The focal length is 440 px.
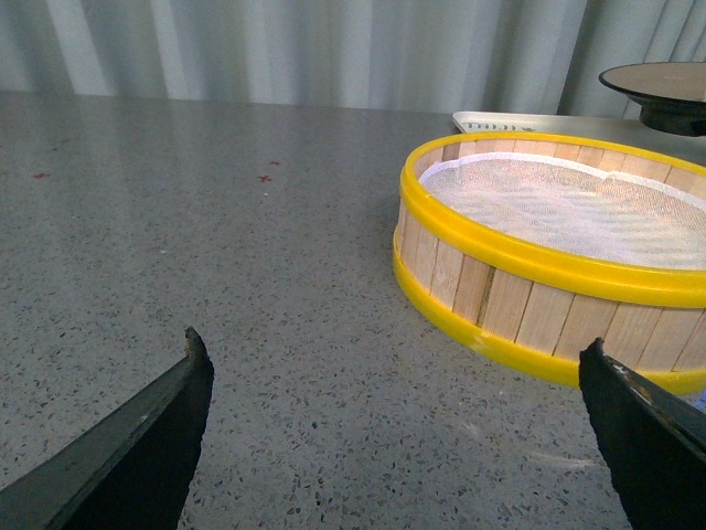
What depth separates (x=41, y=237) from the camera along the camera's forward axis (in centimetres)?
31.0

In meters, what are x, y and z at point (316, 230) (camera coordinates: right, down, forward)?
(-0.028, -0.032, 0.339)

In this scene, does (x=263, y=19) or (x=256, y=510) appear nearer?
(x=256, y=510)

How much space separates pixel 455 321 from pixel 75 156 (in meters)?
0.44

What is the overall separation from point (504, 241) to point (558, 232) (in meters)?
0.11

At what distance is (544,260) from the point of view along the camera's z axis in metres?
0.19

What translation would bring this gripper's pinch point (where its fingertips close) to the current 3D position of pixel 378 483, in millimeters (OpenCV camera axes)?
(1, 58, 63)

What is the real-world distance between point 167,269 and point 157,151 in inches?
10.25

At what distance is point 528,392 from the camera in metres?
0.21

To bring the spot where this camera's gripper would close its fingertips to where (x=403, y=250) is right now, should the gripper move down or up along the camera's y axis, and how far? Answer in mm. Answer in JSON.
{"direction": "up", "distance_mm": 34}

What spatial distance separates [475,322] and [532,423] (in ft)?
0.18

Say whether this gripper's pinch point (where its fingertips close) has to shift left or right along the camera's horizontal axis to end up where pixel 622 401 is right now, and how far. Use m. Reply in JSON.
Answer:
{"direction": "right", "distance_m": 0.043}

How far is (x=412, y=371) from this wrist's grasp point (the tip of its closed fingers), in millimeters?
118

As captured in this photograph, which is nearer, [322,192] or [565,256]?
[565,256]

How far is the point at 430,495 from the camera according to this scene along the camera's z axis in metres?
0.16

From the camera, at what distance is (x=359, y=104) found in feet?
2.34

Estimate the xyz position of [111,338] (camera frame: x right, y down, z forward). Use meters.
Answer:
(-0.124, 0.034, 0.225)

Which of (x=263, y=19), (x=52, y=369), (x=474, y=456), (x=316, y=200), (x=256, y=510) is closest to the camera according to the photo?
(x=256, y=510)

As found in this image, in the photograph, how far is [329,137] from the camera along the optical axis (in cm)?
56.9

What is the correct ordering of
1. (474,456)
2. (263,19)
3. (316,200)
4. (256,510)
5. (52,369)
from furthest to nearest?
(263,19), (316,200), (52,369), (474,456), (256,510)

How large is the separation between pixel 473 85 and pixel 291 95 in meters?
0.29

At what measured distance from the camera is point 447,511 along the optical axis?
0.16 meters

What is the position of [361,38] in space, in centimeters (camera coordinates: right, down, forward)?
(1.3, -35.2, 66.1)

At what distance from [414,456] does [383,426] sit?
0.02 metres

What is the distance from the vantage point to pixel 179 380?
0.277 ft

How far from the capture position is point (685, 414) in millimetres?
76

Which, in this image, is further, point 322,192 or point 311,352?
point 322,192
